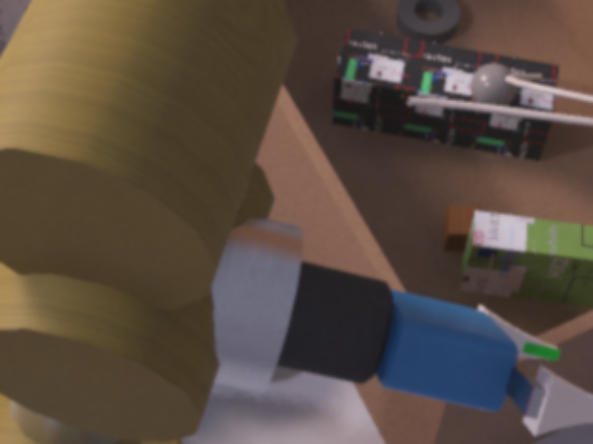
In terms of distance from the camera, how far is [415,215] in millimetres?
1008

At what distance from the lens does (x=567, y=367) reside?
2.461 feet

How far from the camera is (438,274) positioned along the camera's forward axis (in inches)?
38.31

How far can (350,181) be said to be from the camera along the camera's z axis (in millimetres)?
1029

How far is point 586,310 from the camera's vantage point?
37.49 inches
